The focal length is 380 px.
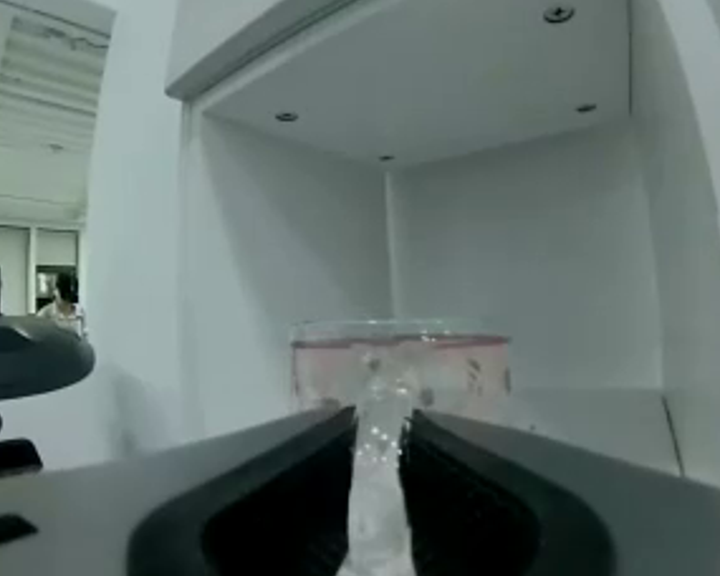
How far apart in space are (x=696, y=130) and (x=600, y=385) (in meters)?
0.269

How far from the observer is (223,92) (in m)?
0.220

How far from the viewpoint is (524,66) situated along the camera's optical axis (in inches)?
7.48

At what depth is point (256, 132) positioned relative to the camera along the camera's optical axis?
267mm

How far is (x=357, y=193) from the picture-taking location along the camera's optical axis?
36.6 cm

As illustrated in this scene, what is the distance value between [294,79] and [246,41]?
36mm

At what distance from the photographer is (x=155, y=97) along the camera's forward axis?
0.874 meters

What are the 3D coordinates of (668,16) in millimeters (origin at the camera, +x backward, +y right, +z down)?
(-79, 97, -82)

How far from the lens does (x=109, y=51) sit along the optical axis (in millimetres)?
1283

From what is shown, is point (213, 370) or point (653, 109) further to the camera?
point (213, 370)

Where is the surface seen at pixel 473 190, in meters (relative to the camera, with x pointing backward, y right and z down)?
(-0.354, 0.112, -0.094)

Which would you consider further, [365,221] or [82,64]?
[82,64]

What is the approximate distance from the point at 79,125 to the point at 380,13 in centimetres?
335.4

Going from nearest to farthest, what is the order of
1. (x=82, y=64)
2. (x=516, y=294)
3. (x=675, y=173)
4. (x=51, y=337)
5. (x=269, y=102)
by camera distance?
1. (x=675, y=173)
2. (x=269, y=102)
3. (x=516, y=294)
4. (x=51, y=337)
5. (x=82, y=64)

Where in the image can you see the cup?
(395, 344)

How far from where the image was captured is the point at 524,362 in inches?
13.26

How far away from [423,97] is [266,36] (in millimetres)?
108

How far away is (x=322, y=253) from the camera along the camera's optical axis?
32.5 cm
